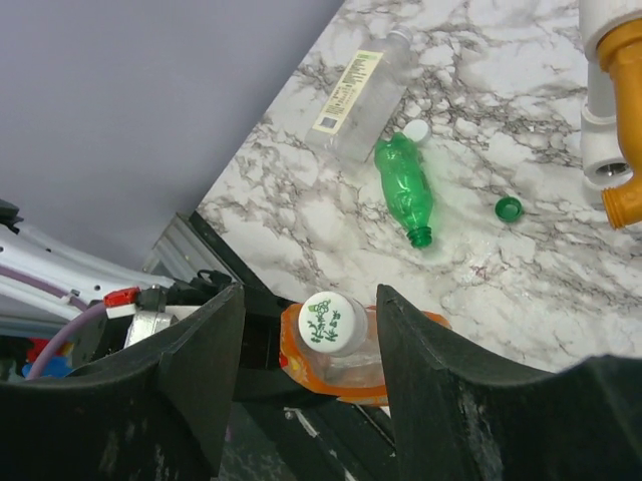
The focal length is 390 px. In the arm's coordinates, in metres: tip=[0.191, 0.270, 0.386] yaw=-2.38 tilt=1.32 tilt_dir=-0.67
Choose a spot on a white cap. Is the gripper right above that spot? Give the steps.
White cap: at (333, 321)
Going straight down, the gripper lands at: (355, 315)
Offset right in the picture ~ -0.011 m
Offset up in the picture ~ -0.002 m
Picture right, in the arm's axes = (cos(yaw), sin(yaw)) = (cos(-2.38), sin(-2.38)) = (-0.724, -0.690)
Picture up, in the arm's axes = (-sin(yaw), cos(yaw)) = (0.690, -0.724)
Move = offset right * picture right + offset up * picture up = -0.011 * (-0.724, -0.690) + (-0.002) * (0.690, -0.724) = (0.007, 0.009) m
Goal = tip + move = (0.191, 0.270) + (0.007, 0.009) = (0.198, 0.279) m
Distance to move = sqrt(0.007**2 + 0.009**2) = 0.011 m
Lined up (within 0.02 m)? 0.011 < 0.02, so yes
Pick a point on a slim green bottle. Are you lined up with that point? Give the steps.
Slim green bottle: at (397, 157)
Going straight down, the gripper lands at: (355, 315)
Offset right in the picture ~ -0.051 m, ignoring height (the point only appears right of the landing spot because of the viewpoint)
Offset up in the picture ~ 0.271 m
Picture right, in the arm's axes = (cos(yaw), sin(yaw)) = (cos(-2.38), sin(-2.38)) = (-0.724, -0.690)
Picture up, in the arm's axes = (-sin(yaw), cos(yaw)) = (0.690, -0.724)
Move = offset right * picture right + offset up * picture up = -0.051 * (-0.724, -0.690) + 0.271 * (0.690, -0.724) = (0.224, -0.161) m
Goal = tip + move = (0.191, 0.270) + (0.224, -0.161) = (0.415, 0.109) m
Distance to move = sqrt(0.224**2 + (-0.161)**2) = 0.276 m
Lined up (within 0.02 m)? 0.276 >= 0.02, so no
